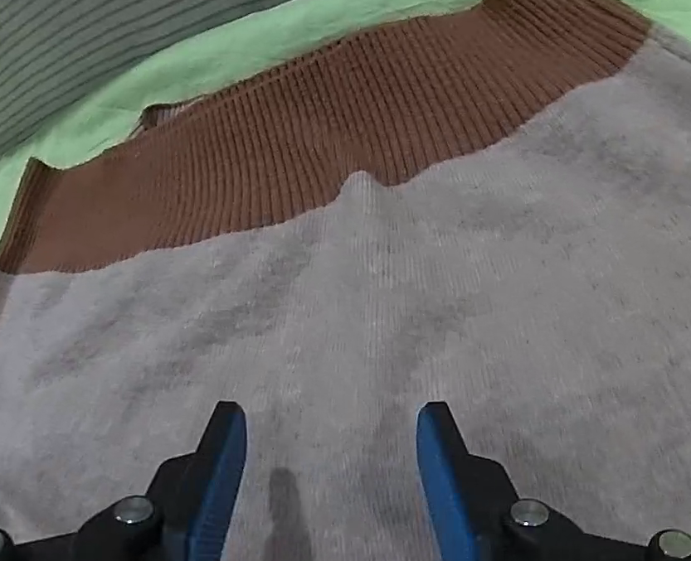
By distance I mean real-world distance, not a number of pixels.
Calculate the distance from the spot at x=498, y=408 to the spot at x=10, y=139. The spot at x=498, y=408 and the spot at x=10, y=139 sit about 16.7 inches from each other.
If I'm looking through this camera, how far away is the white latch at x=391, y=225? I can't tell, because I don't see any white latch.
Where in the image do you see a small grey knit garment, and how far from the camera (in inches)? x=500, y=317, 6.6 inches
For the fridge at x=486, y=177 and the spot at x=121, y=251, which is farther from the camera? No fridge in view, so I can't say.
